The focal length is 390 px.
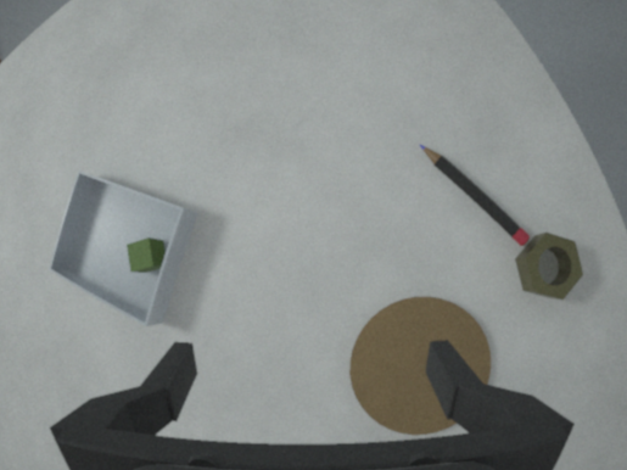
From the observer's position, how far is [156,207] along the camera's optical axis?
0.280 metres

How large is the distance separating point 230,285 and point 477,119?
209 mm

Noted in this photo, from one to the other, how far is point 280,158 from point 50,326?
258 mm

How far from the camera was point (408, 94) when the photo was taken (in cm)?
25.9

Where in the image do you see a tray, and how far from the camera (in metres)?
(106, 238), 0.286 metres

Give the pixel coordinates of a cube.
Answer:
(146, 255)

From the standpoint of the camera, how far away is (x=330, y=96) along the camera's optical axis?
26.8 centimetres

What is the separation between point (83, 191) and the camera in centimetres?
28.7

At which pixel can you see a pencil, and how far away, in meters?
(477,196), 0.234 meters

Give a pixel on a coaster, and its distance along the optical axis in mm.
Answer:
(403,358), 236 mm

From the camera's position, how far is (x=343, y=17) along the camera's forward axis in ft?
0.899

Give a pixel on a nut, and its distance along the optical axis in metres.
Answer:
(564,262), 0.218 metres

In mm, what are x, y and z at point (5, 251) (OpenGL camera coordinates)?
(-319, -12, -314)

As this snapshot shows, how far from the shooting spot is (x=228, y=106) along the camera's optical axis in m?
0.282

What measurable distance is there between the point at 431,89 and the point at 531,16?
38.49 inches

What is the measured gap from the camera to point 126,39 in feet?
1.023

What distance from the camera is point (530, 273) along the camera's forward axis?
213 mm

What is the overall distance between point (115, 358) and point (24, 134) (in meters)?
0.260

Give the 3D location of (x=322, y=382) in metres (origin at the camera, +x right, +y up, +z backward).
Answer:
(0.006, -0.099, -0.247)
